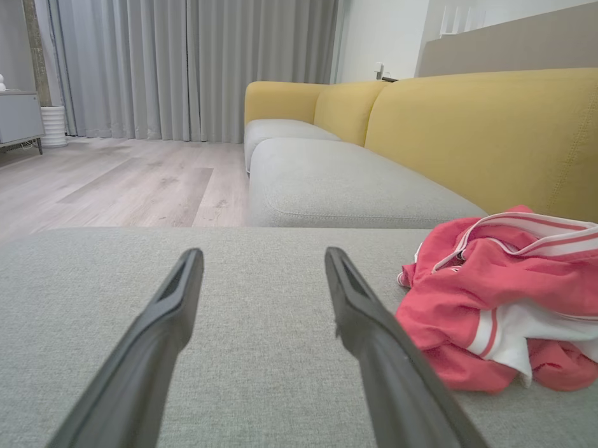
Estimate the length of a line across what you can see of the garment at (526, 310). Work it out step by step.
Real span ≈ 13.8 cm
Edges: (506, 212), (542, 383)
Apparent span = √((542 − 506)² + (383 − 212)²) = 175 px
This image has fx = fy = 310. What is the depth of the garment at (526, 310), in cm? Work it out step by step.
Depth = focal length × real span ÷ apparent span = 310 × 13.8 ÷ 175 = 24.4 cm
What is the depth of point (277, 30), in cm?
324.0
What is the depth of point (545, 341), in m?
0.230
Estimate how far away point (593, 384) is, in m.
0.237
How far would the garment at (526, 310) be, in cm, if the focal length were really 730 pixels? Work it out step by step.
Depth = focal length × real span ÷ apparent span = 730 × 13.8 ÷ 175 = 57.6 cm
